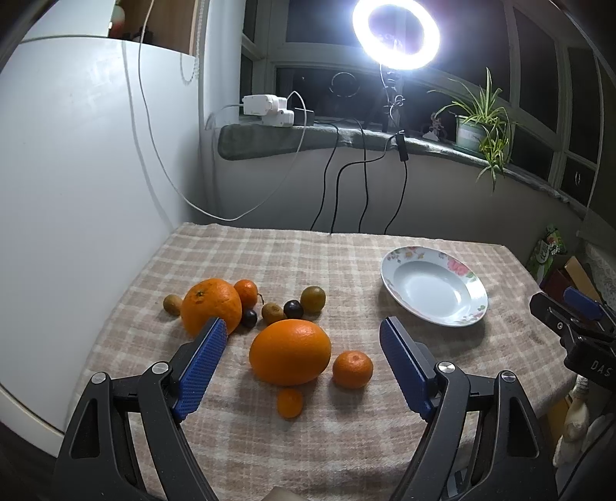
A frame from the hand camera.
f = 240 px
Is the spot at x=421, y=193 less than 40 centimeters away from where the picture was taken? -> no
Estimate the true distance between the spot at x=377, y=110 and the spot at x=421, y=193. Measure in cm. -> 25.5
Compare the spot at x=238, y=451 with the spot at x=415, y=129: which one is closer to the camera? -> spot at x=238, y=451
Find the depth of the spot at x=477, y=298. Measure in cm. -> 28.4
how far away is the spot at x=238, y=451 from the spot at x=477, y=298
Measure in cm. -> 36.3
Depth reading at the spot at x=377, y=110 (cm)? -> 53.3
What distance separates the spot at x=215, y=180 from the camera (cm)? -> 57.3
